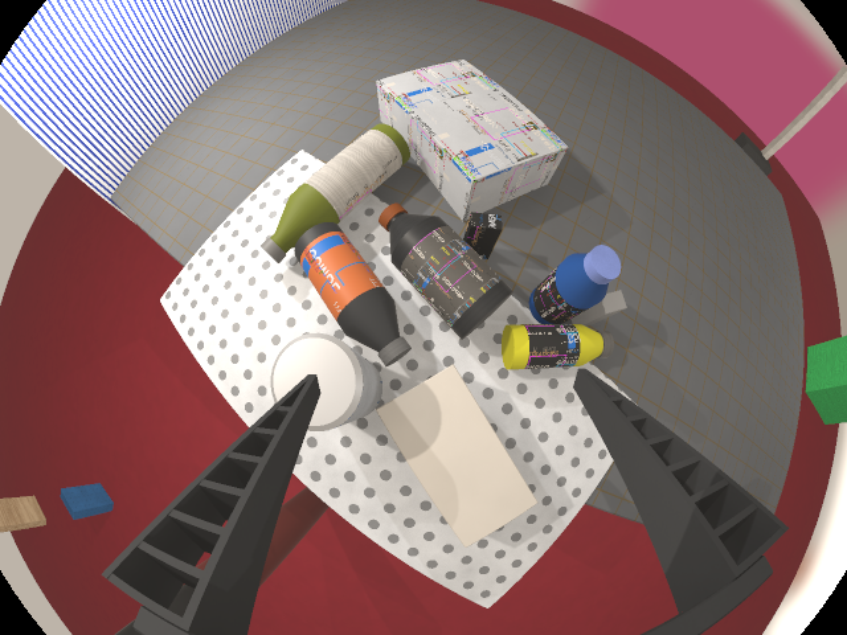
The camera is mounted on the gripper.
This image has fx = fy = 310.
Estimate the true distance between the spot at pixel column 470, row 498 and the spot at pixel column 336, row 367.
15.3 centimetres
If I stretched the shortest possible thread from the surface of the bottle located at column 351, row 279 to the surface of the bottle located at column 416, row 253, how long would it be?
2.1 centimetres
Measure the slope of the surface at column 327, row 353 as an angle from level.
0 deg
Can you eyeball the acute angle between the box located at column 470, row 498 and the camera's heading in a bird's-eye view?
35 deg
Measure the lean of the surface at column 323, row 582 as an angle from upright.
90 deg
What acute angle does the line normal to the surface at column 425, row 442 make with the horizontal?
90 deg
